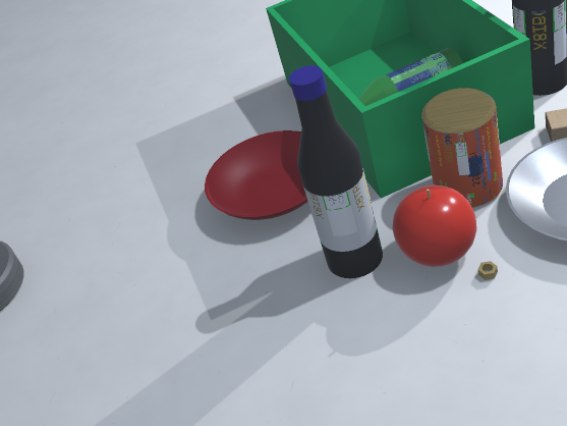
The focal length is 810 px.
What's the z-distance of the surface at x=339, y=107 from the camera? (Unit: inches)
36.1

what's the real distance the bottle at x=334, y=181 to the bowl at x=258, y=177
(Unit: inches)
10.0

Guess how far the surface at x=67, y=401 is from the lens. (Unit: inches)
31.8

